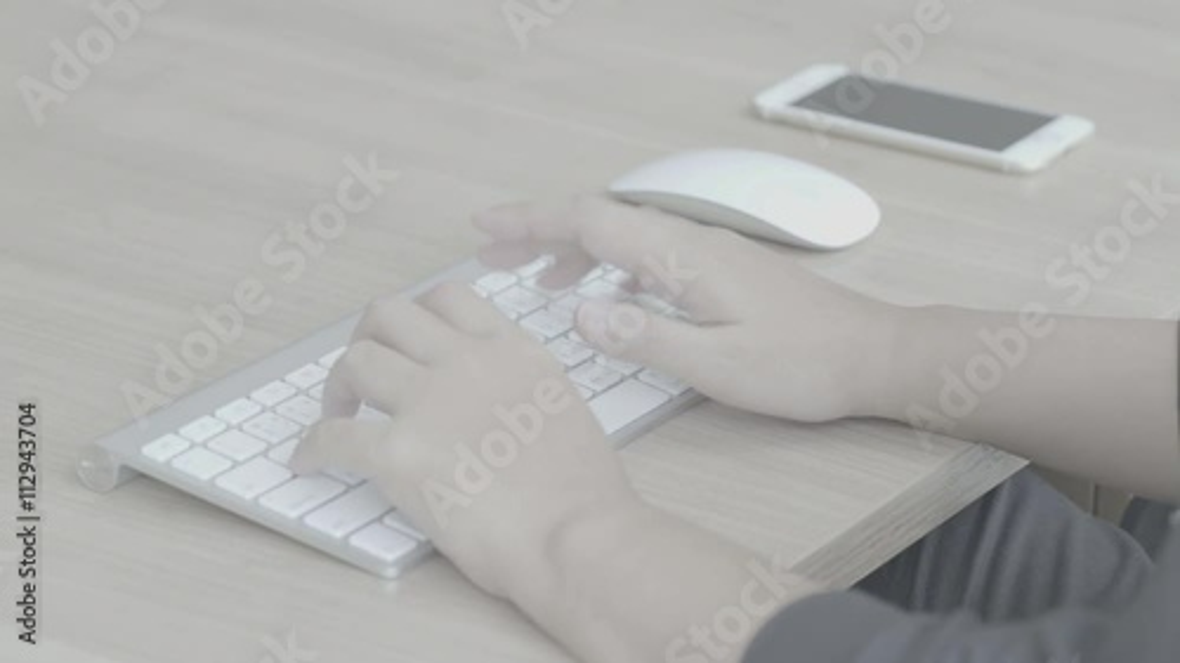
### depth of the keyboard key seen at (300, 494)
[feet] Roughly is fine.
Approx. 4 ft

